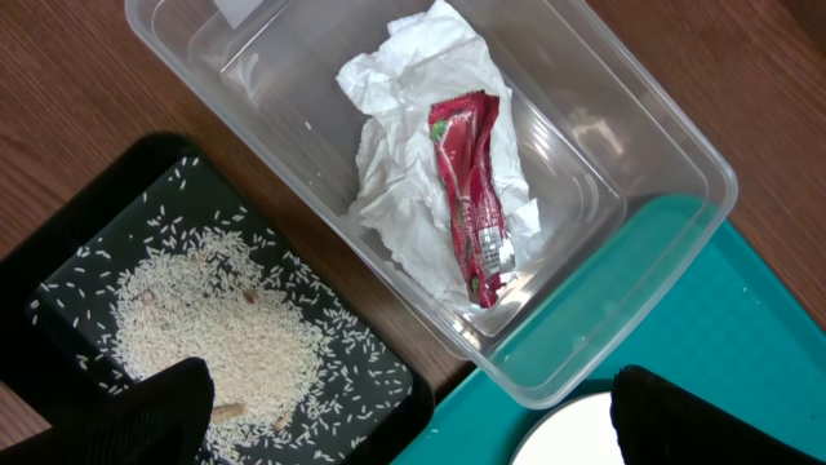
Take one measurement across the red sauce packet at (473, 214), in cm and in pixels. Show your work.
True size ~ 13.6 cm
Edges: (462, 96), (482, 306)
Size in pixels = sqrt((482 - 462)**2 + (306 - 96)**2) = 211 px
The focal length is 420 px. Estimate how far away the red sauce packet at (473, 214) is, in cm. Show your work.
Depth = focal length * true size / size in pixels = 420 * 13.6 / 211 = 27.1 cm
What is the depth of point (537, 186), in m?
0.334
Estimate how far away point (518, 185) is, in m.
0.296
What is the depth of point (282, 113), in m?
0.311
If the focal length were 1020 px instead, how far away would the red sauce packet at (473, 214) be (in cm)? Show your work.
Depth = focal length * true size / size in pixels = 1020 * 13.6 / 211 = 65.7 cm
